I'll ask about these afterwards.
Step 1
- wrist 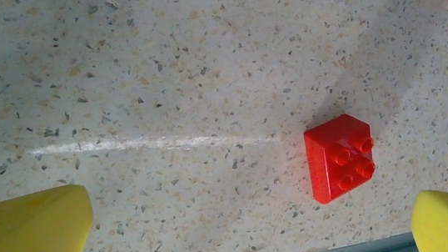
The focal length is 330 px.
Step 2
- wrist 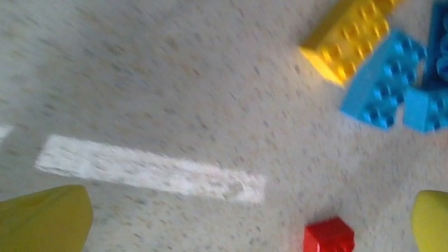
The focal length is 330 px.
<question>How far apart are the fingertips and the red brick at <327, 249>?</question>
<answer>approximately 6.5 in</answer>
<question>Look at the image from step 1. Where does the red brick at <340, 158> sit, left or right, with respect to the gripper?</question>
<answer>right</answer>
